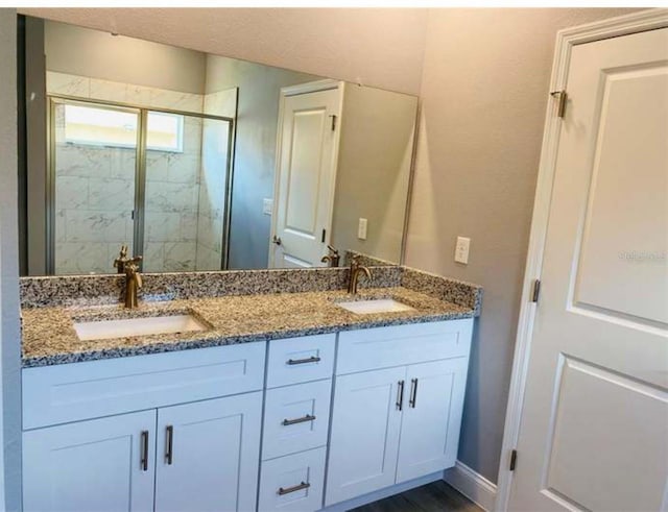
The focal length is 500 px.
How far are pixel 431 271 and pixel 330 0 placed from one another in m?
1.32

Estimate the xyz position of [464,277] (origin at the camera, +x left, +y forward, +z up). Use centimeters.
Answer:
(-60, 233, -10)

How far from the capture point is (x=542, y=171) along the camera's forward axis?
1975 mm

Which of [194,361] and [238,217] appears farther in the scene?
[238,217]

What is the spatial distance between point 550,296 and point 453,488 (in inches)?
42.4

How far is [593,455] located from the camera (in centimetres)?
187

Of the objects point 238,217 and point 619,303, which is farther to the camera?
point 238,217

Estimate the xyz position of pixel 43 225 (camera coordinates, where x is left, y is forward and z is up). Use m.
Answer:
(1.04, 1.81, 0.11)

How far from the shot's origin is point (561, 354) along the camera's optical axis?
1.96 metres

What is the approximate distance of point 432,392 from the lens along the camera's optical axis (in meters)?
2.22

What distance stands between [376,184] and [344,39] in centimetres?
70

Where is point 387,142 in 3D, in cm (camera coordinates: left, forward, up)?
(-27, 255, 57)

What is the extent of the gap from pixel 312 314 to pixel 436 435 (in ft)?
2.79

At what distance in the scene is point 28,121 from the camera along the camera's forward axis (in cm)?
172

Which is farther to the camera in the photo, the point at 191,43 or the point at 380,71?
the point at 380,71

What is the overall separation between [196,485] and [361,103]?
5.78 ft

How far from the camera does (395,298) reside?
245 cm

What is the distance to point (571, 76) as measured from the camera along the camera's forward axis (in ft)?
6.16

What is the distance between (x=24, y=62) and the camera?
5.53 feet

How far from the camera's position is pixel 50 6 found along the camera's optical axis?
1.67 m

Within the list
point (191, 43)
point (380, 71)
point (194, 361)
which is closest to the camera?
point (194, 361)

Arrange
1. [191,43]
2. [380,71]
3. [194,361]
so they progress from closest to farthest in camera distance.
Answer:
[194,361]
[191,43]
[380,71]

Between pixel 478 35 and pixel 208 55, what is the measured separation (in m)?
1.18
